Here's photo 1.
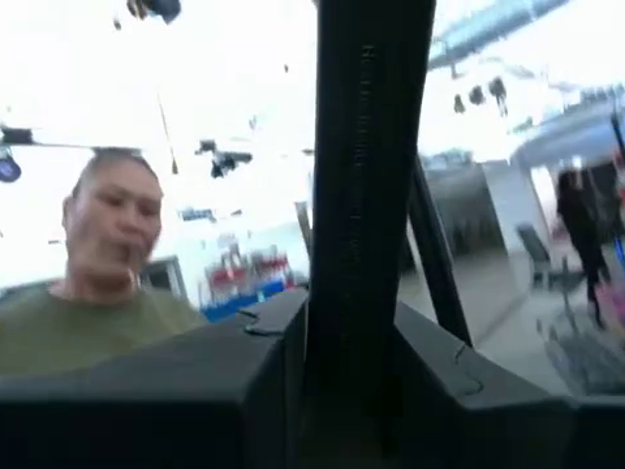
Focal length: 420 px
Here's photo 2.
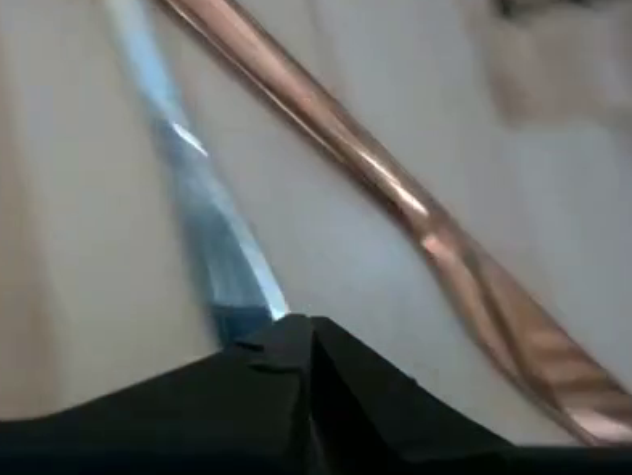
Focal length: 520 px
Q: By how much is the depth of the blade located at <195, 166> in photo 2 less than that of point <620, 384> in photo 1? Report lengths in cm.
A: 81.5 cm
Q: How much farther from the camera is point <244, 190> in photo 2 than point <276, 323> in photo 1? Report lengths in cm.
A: 7.1 cm
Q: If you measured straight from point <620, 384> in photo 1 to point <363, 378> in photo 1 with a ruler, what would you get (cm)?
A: 115.1 cm
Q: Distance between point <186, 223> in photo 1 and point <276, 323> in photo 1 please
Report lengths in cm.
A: 440.7 cm
